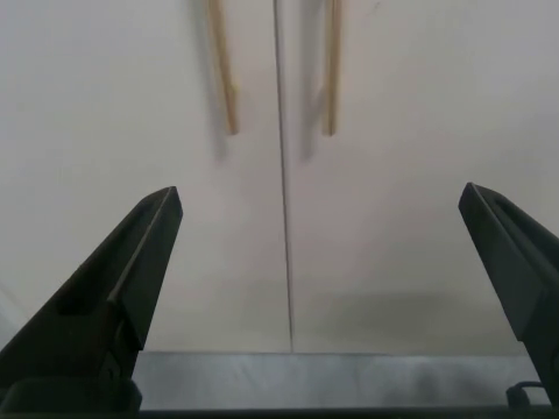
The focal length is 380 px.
Determine whether the spot at pixel <23, 211> is positioned at a distance of less than 0.6 metres from the camera.
1: No 2: Yes
Answer: 2
Depth of the spot at pixel <290, 220> from the viewer?
1: 0.787 metres 2: 0.424 metres 3: 1.461 metres 4: 2.710 metres
Answer: 2
What is the depth value of the spot at pixel <537, 51>?
1: 0.285 metres 2: 1.210 metres 3: 0.588 metres
Answer: 1
Between the spot at pixel <550, 356> and the spot at pixel <479, 37>, how far is it?
1: 0.192 metres 2: 0.271 metres
Answer: 2
What depth would a depth sensor at the camera report for the spot at pixel <550, 356>?
1: 0.175 metres 2: 0.084 metres
Answer: 2
Give the depth of the spot at pixel <296, 270> relative to the camera.
1: 1.828 metres 2: 0.489 metres 3: 0.945 metres
Answer: 2
